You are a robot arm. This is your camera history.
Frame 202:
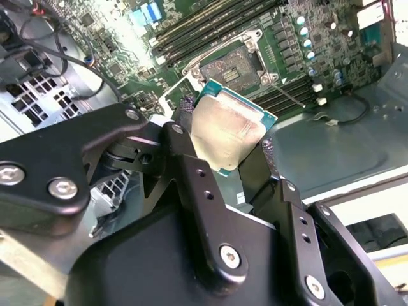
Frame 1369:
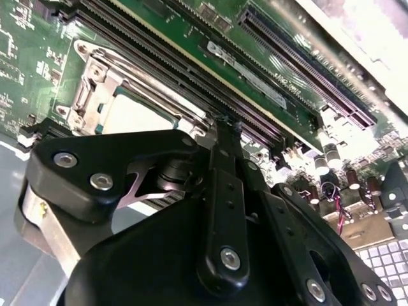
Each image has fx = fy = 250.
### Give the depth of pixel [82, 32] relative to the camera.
roughly 0.133 metres

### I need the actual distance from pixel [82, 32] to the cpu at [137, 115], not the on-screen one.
roughly 0.052 metres

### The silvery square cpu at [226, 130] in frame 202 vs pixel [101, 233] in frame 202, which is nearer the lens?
the silvery square cpu at [226, 130] in frame 202

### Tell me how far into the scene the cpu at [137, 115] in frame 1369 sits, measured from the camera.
roughly 0.155 metres

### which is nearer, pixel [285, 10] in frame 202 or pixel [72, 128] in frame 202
pixel [72, 128] in frame 202

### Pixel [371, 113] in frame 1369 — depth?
roughly 0.131 metres

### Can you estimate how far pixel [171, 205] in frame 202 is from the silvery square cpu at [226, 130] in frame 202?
roughly 0.075 metres

